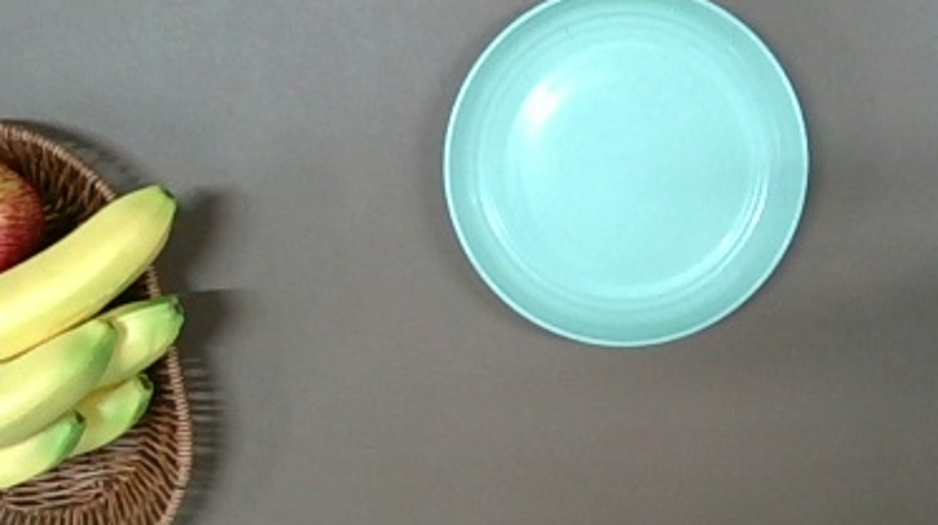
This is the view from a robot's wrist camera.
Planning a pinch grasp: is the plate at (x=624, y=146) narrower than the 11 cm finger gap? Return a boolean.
False
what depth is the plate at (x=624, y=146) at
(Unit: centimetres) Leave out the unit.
54.8
